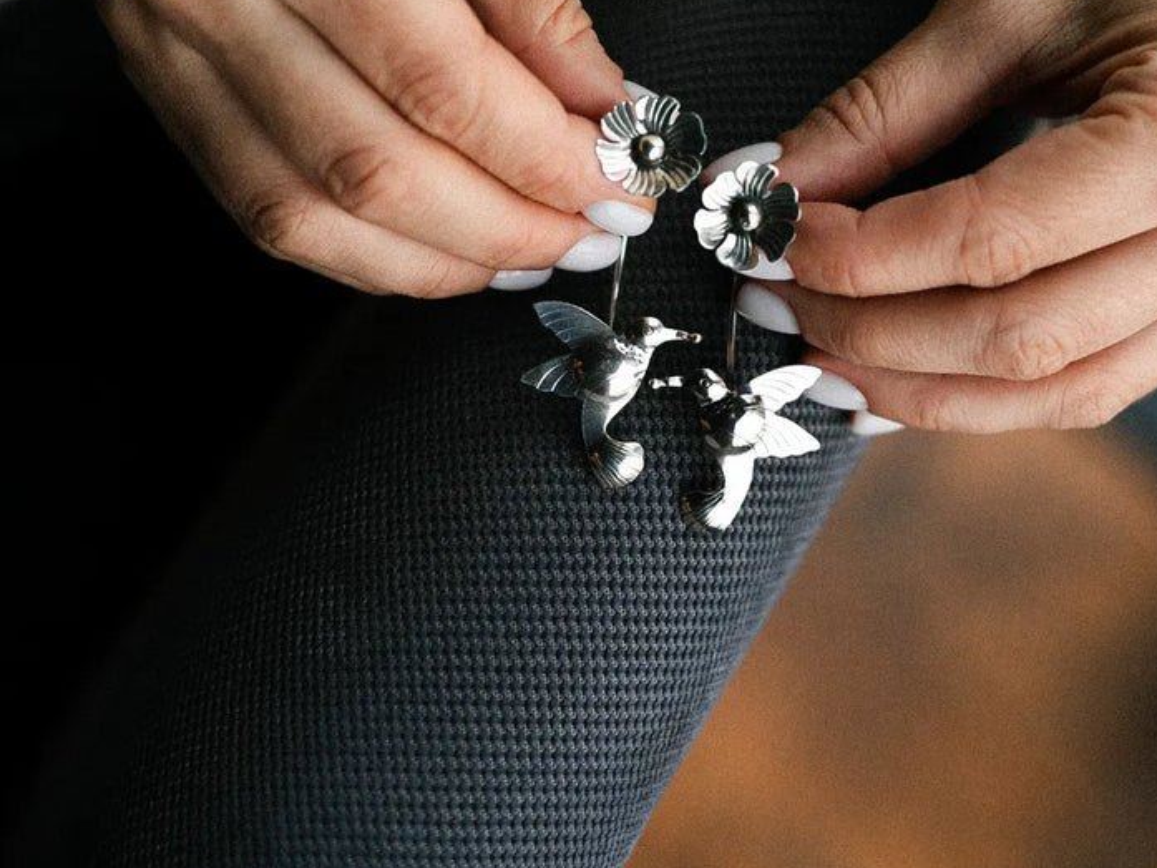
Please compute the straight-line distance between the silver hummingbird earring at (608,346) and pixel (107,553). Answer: Around 13.7cm.
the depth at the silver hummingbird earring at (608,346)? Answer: The silver hummingbird earring at (608,346) sits about 32.7cm away.
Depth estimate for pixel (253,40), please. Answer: About 32.0cm from the camera.
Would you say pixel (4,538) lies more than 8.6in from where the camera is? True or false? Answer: True.
